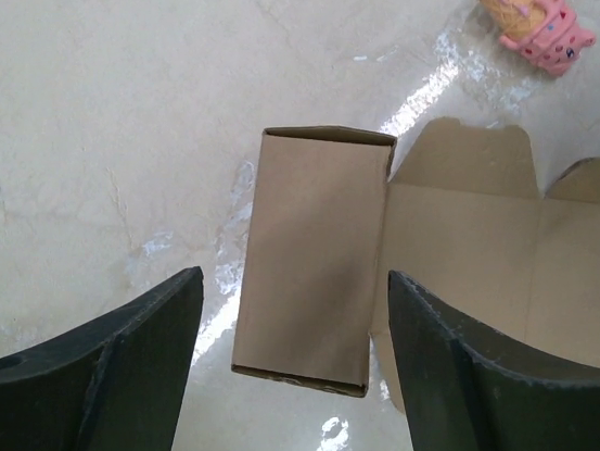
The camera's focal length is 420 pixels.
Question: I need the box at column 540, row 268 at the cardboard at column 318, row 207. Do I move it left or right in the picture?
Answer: Left

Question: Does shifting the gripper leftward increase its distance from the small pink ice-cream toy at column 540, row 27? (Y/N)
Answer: Y

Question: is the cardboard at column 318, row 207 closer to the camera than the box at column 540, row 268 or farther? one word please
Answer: Closer

